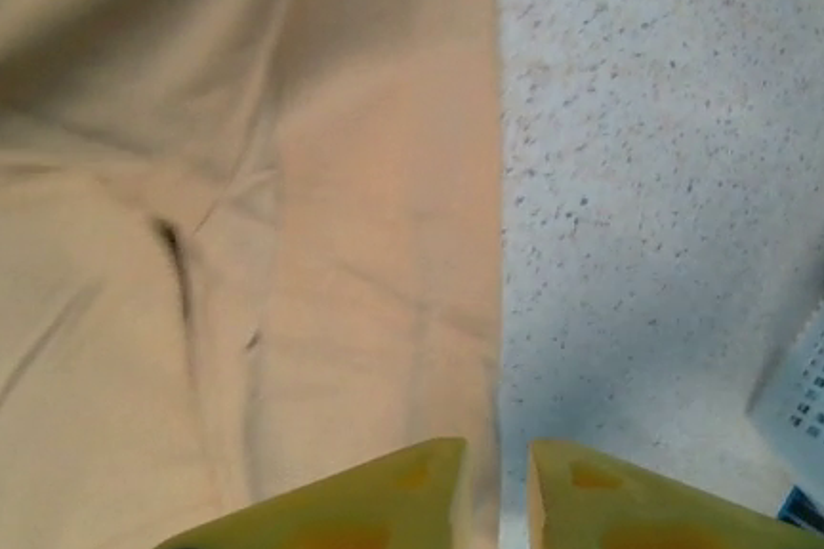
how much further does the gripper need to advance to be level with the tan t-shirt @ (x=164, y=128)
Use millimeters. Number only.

104

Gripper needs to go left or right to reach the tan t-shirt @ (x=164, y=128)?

left

